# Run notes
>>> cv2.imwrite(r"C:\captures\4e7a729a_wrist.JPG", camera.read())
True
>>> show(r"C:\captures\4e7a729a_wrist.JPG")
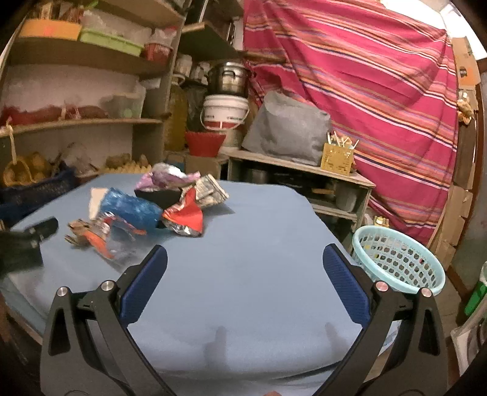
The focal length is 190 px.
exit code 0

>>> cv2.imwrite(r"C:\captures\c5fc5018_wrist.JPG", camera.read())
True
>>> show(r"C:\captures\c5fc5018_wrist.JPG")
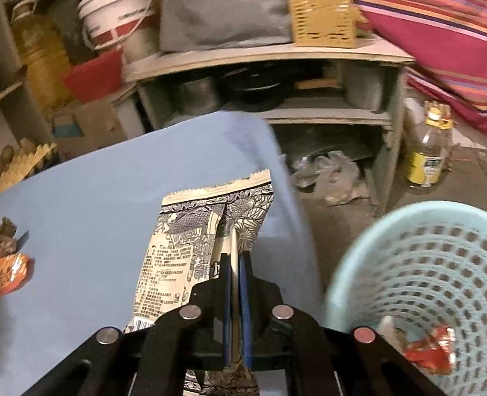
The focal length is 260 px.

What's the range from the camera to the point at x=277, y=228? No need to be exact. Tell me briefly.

Looks like 26 cm.

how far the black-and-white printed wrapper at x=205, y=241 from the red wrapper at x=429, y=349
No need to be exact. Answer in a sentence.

I get 34 cm.

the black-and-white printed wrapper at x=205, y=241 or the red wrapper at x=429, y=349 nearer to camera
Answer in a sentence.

It looks like the black-and-white printed wrapper is nearer.

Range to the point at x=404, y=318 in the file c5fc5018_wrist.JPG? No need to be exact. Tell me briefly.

31 cm from the camera.

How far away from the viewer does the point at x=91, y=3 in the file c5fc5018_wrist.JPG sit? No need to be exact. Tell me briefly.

Roughly 63 cm.

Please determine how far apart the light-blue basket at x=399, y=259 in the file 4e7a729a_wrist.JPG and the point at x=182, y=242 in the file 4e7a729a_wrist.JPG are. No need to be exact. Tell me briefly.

Approximately 53 cm.

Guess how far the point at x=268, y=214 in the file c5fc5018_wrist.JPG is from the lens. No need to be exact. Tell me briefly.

27 cm or so.

